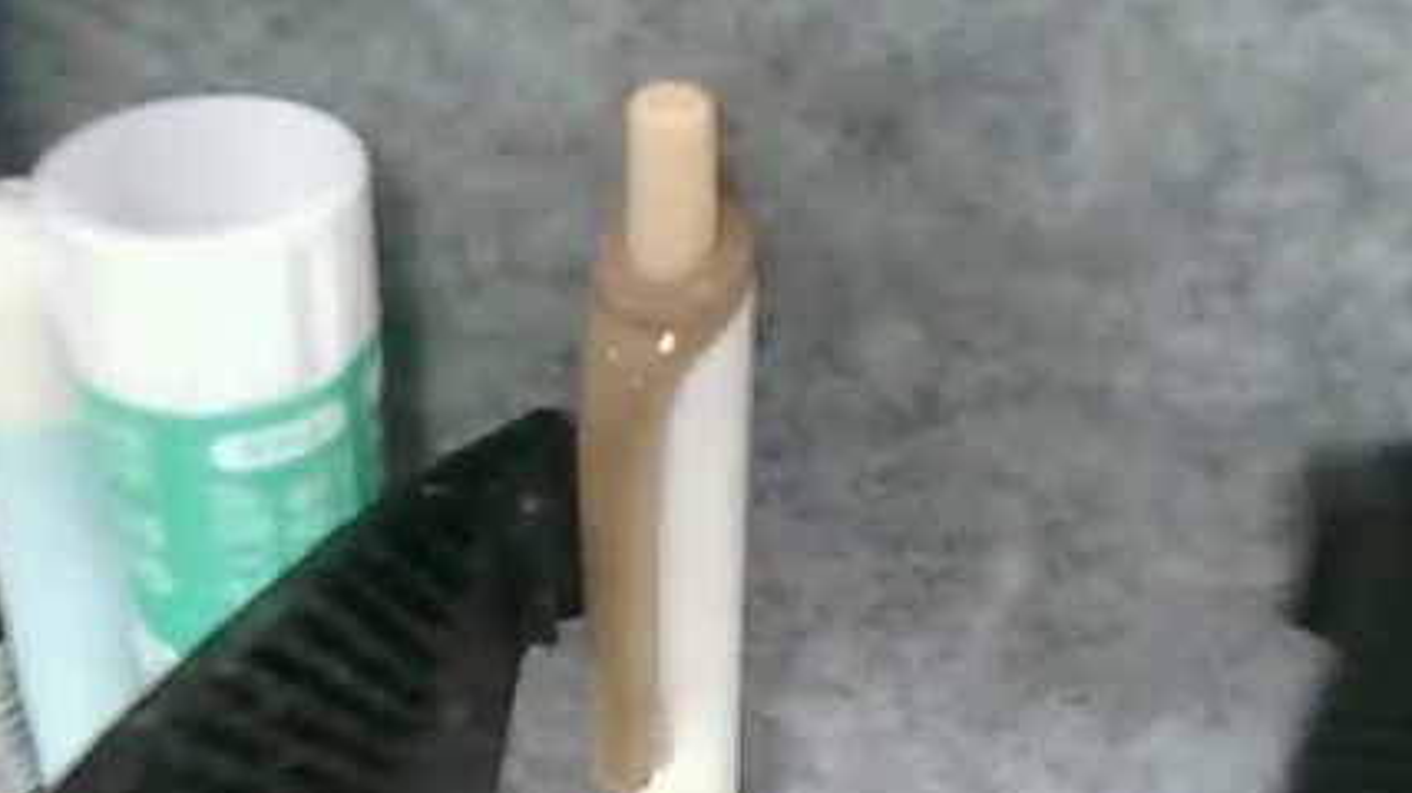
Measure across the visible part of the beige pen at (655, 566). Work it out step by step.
Physical size ≈ 1.1 cm
Opposite edges: (583, 564), (742, 569)
Size in pixels = √((742 − 583)² + (569 − 564)²) = 159 px
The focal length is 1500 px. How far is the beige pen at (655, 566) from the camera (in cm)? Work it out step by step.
Distance from the camera = focal length × physical size / size in pixels = 1500 × 1.1 / 159 = 10.4 cm
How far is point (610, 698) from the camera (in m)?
0.115
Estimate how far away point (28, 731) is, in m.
0.119
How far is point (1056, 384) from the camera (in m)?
0.104
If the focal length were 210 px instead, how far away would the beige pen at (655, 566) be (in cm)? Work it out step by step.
Distance from the camera = focal length × physical size / size in pixels = 210 × 1.1 / 159 = 1.5 cm
